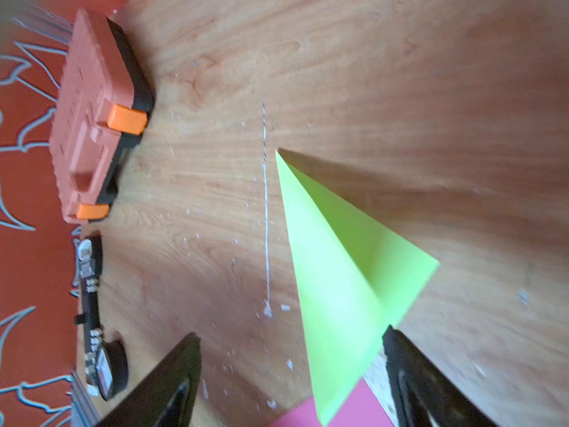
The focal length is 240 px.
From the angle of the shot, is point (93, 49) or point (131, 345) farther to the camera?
point (131, 345)

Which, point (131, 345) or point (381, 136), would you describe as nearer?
point (381, 136)

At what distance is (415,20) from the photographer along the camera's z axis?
14.2cm

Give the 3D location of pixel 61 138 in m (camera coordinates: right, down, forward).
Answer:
(-0.385, -0.121, 0.428)

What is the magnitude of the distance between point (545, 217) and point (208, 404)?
0.330 m

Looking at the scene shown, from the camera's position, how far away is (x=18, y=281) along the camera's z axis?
538mm

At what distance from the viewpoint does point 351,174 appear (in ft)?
0.553

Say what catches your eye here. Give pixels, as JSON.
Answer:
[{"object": "loosely folded green paper", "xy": [347, 280]}]

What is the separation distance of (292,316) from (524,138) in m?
0.183

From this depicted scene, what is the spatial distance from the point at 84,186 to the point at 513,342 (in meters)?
0.517

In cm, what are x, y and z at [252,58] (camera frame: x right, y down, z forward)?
(-3.0, -13.8, 22.8)

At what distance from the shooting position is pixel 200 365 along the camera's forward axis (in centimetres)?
10.0

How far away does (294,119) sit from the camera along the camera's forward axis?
199 mm

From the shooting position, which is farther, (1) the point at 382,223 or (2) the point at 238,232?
(2) the point at 238,232

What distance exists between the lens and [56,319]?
1.931 ft

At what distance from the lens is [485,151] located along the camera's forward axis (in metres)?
0.122

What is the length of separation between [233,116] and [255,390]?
0.249m

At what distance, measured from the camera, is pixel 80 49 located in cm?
36.1
